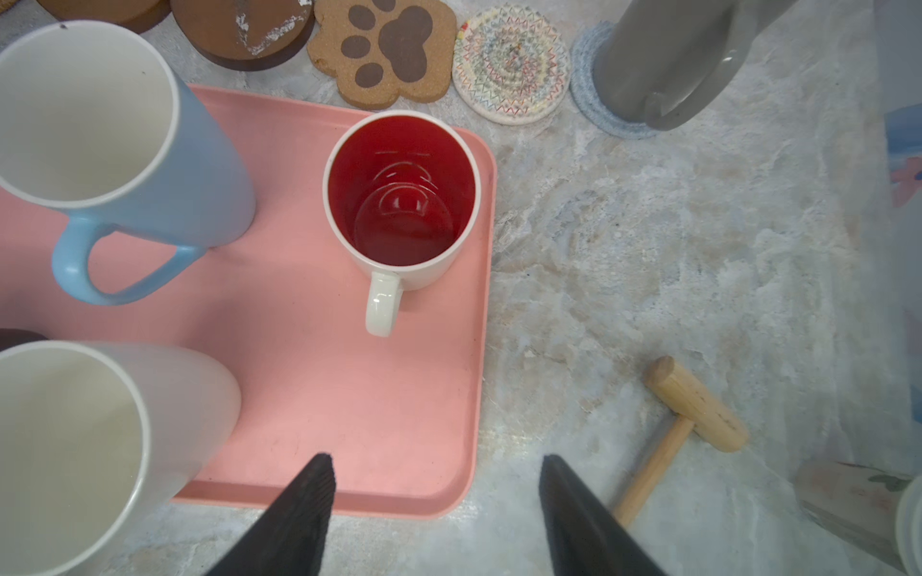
Numbering the items starting from the image's right edge, which gets number 1, the small wooden mallet at pixel [688, 414] or the red-inside cup at pixel [401, 200]? Return JSON.
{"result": "the small wooden mallet"}
Starting your eye at the small wooden mallet at pixel [688, 414] in the image and moving it to the red-inside cup at pixel [401, 200], does your gaze move left or right? Return JSON.
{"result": "left"}
